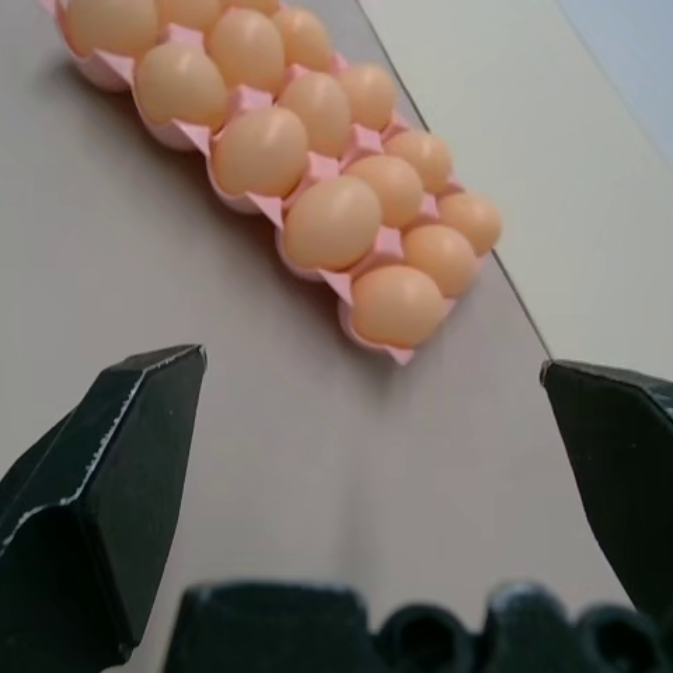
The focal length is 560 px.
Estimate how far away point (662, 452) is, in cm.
6.8
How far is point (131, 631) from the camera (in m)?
0.066
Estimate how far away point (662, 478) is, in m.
0.069
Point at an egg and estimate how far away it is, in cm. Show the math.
Pixel: (260, 153)
Opposite edges: (212, 152), (307, 152)
Size in the image = 307 - 212 = 95 px
True size: about 4.2 cm
Depth = focal length * true size / size in the image = 560 * 4.2 / 95 = 24.8 cm
